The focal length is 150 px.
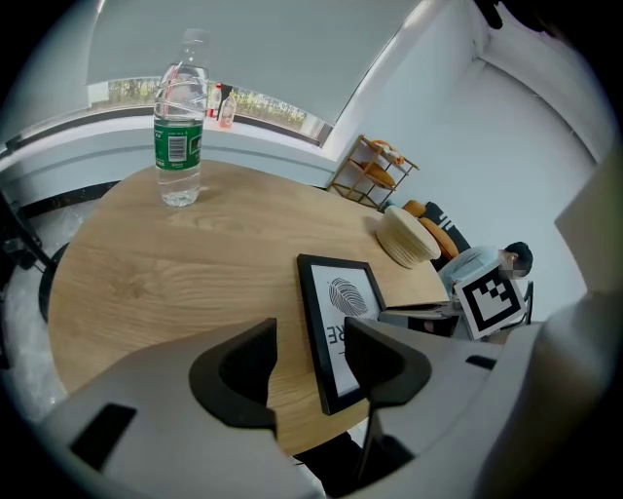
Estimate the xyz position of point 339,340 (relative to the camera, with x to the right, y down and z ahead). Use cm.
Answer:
(3.3, 11.8, 16.3)

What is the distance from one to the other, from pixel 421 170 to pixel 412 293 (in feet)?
6.852

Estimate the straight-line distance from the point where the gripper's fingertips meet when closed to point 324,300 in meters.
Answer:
0.083

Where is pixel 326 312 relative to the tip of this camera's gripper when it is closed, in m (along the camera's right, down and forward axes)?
(0.010, 0.032, 0.070)

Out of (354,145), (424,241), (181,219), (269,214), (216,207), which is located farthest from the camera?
(354,145)

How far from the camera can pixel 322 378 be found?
12.6 centimetres

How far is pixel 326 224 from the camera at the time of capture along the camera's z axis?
1.050ft

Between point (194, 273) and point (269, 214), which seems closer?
point (194, 273)

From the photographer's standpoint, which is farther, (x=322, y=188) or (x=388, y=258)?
(x=322, y=188)

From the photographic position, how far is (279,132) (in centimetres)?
103.7

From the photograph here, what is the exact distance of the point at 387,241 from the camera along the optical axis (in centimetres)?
36.7

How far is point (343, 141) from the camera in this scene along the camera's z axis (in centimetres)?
114.8

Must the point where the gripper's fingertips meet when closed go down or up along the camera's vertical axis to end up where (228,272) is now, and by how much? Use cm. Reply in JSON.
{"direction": "up", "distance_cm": 2.2}

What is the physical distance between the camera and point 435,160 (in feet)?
4.653

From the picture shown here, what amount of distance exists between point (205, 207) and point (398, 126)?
1899 millimetres

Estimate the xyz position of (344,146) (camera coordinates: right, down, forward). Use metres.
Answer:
(0.281, -0.883, 1.153)

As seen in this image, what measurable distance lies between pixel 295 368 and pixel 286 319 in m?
0.055

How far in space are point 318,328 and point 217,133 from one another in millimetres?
979

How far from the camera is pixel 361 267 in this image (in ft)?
0.864

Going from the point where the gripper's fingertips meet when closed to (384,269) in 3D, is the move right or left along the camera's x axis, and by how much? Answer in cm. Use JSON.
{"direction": "right", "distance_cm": 15.8}

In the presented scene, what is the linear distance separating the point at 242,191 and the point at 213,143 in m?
0.726

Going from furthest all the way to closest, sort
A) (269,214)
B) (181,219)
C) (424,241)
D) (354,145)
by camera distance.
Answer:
(354,145)
(424,241)
(269,214)
(181,219)

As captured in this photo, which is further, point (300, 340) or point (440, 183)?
point (440, 183)

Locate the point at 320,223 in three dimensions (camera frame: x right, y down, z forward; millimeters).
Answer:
(18, -47, 311)

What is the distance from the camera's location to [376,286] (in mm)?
253

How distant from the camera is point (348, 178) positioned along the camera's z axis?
1.545m

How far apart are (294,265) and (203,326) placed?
13.5cm
